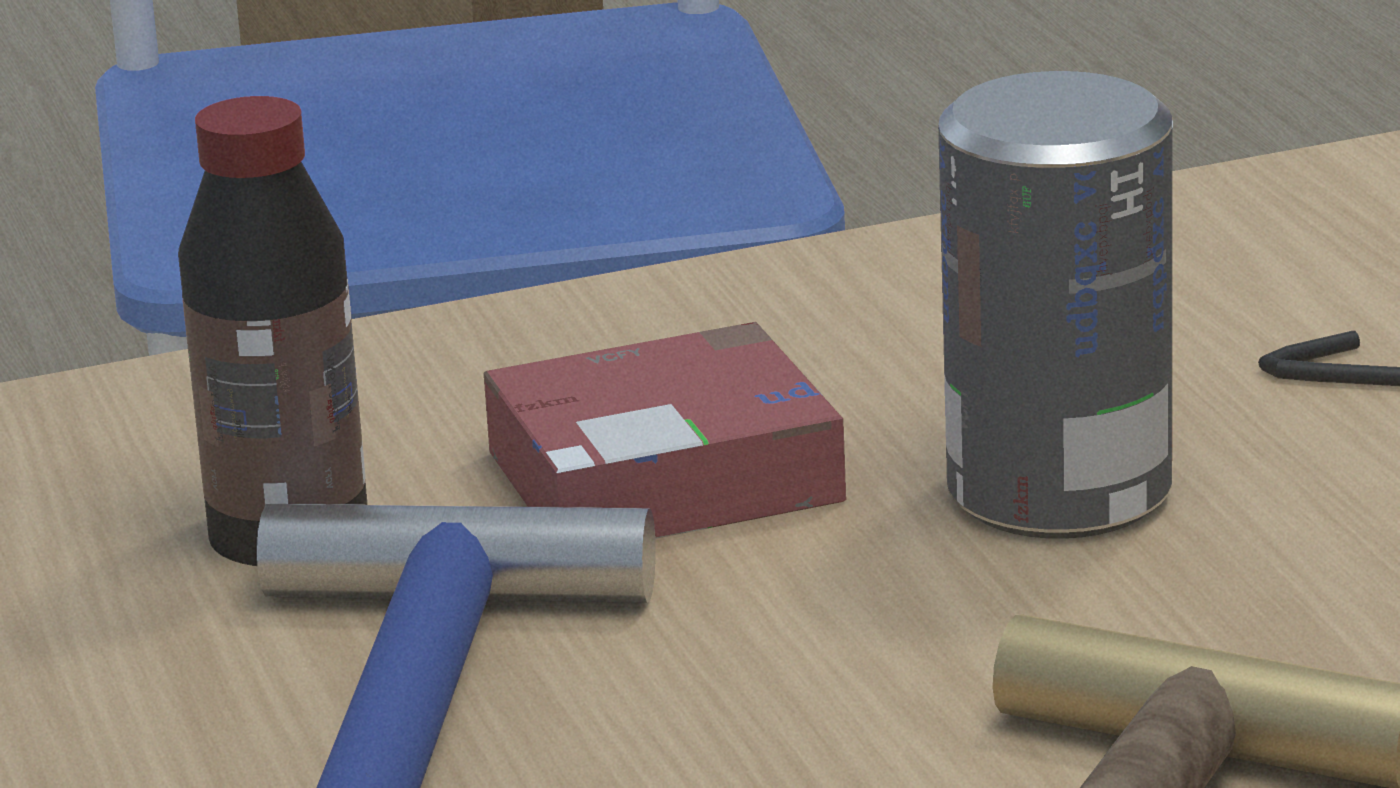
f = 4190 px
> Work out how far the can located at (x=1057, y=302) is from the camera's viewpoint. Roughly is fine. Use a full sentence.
The can located at (x=1057, y=302) lies at roughly 46 in from the camera.
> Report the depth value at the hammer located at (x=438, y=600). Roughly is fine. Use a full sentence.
The hammer located at (x=438, y=600) lies at roughly 45 in from the camera.
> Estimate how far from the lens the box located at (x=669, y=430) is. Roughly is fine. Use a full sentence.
In camera coordinates, the box located at (x=669, y=430) has a depth of 48 in.
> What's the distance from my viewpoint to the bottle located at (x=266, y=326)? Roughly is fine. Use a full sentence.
Along the camera's viewing axis, the bottle located at (x=266, y=326) is 47 in out.
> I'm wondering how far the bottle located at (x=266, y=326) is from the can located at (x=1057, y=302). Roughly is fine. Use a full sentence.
As the crow flies, the can located at (x=1057, y=302) to the bottle located at (x=266, y=326) is 9 in.
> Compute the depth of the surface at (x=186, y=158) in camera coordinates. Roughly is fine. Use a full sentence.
The estimated depth of the surface at (x=186, y=158) from the camera is 104 in.
